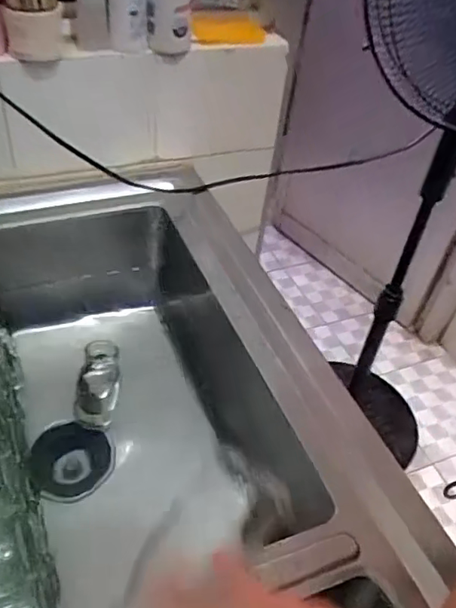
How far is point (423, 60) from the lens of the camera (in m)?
0.762

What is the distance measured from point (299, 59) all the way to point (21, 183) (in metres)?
0.429

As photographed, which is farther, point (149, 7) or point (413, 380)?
point (413, 380)

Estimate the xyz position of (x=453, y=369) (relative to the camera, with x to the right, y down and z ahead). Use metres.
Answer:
(0.673, 0.199, 1.638)

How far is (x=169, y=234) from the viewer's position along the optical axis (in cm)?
88.6

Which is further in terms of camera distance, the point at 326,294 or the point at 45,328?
the point at 326,294

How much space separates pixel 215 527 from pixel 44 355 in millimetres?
350

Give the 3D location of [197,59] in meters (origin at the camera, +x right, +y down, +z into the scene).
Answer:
(-0.045, -0.348, 0.800)

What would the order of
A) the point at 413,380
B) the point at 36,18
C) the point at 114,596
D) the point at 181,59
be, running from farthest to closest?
the point at 413,380
the point at 181,59
the point at 36,18
the point at 114,596

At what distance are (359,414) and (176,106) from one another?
588mm

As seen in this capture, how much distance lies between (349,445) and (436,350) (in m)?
1.271

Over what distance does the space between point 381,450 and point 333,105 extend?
1.992ft

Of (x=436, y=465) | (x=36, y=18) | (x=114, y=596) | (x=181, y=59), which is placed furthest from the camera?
(x=436, y=465)

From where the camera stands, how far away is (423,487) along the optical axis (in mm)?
1342

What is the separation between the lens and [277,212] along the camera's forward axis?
193.9 cm

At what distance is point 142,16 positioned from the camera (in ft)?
2.455

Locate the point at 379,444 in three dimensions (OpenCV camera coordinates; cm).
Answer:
(15.2, 14.2, 54.3)

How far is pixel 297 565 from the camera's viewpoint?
0.426 meters

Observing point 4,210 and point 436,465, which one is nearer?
point 4,210

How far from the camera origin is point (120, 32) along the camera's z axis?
0.815m

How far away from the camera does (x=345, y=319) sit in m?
1.782

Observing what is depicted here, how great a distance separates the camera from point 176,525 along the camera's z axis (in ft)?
2.162

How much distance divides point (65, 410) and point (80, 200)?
1.060 feet
